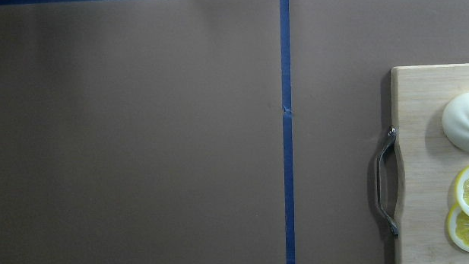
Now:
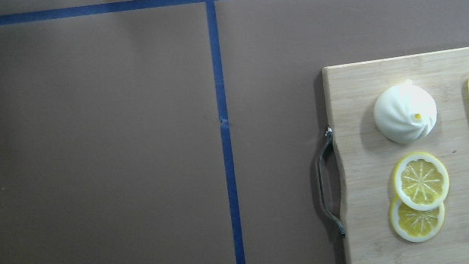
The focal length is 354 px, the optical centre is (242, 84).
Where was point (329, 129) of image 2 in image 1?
[393, 129]
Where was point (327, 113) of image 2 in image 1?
[392, 113]
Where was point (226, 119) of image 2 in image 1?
[289, 109]
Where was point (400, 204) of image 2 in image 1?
[460, 212]
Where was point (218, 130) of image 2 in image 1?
[280, 118]
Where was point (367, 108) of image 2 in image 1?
[435, 112]
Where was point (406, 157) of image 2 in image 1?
out of view
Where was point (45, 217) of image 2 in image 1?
[113, 182]
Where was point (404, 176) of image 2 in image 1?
[466, 184]
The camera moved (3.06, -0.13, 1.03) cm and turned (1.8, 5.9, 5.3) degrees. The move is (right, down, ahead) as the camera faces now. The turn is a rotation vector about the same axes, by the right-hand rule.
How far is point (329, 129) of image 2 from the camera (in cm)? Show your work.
In image 1: (393, 129)
Lens distortion: small
With the camera's turn undone = (393, 129) rotated by (-1.8, -5.9, -5.3) degrees = (356, 126)
Shift in x = 356 - 329 = 27 px
Pixels from centre = 356 - 242 = 114 px
Depth = (focal length * move right - pixels from centre * move ahead) / shift = (354 * 3.06 - 114 * 1.03) / 27 = (1083.24 - 117.42) / 27 = 965.82 / 27 = 35.8 cm
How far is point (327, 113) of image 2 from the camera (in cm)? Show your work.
In image 1: (392, 113)
Lens distortion: small
With the camera's turn undone = (392, 113) rotated by (-1.8, -5.9, -5.3) degrees = (353, 111)
Shift in x = 353 - 327 = 26 px
Pixels from centre = 353 - 242 = 111 px
Depth = (focal length * move right - pixels from centre * move ahead) / shift = (354 * 3.06 - 111 * 1.03) / 26 = (1083.24 - 114.33) / 26 = 968.91 / 26 = 37.3 cm
